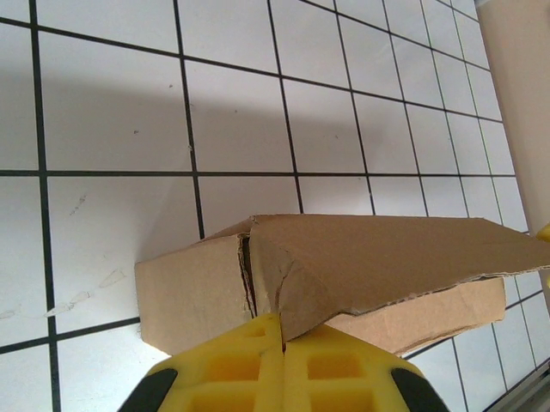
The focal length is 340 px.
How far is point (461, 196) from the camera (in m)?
0.482
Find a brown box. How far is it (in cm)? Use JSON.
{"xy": [308, 268], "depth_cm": 8.4}
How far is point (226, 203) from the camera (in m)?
0.276
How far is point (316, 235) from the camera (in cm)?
10.7
